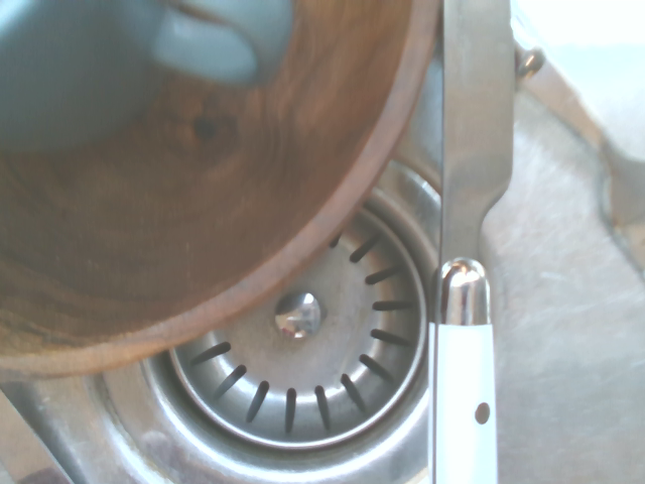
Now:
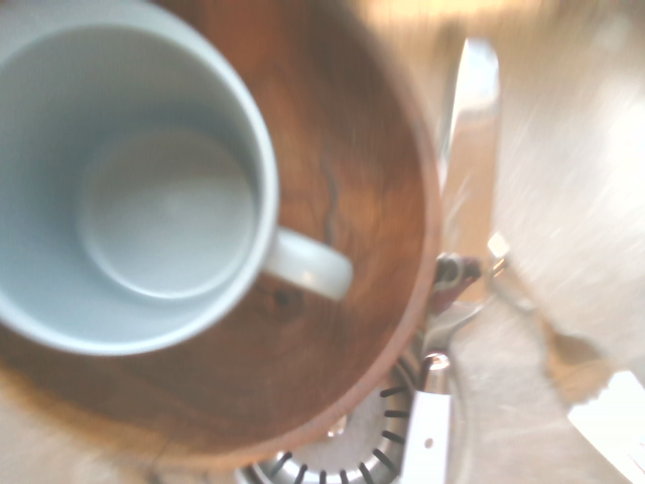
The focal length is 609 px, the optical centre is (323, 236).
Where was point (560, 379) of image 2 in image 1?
[629, 228]
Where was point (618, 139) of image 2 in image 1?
out of view
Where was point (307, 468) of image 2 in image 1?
[269, 386]
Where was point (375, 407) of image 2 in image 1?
[359, 299]
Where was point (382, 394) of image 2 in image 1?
[368, 281]
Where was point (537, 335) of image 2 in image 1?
[593, 165]
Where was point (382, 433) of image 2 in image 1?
[371, 332]
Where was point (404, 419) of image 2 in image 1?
[403, 310]
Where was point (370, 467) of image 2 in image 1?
[356, 379]
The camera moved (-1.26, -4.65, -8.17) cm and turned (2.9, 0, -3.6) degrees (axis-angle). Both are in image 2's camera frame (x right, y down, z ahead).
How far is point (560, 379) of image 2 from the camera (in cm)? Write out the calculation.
Match in image 1: (629, 228)
Lens distortion: small
With the camera's turn undone = (629, 228) rotated by (-2.9, 0, 3.6) degrees = (628, 278)
Disparity in y = 278 - 379 = -101 px
Pixels from centre = 278 - 236 = 42 px
Depth = (focal length * move down - pixels from centre * move ahead) / disparity = (609 * (-4.65) - 42 * (-8.17)) / (-101) = (-2831.85 - (-343.14)) / (-101) = -2488.71 / (-101) = 24.6 cm
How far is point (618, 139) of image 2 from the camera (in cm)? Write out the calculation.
Match in image 1: out of view, so can't triangulate
Depth ≈ 25.2 cm
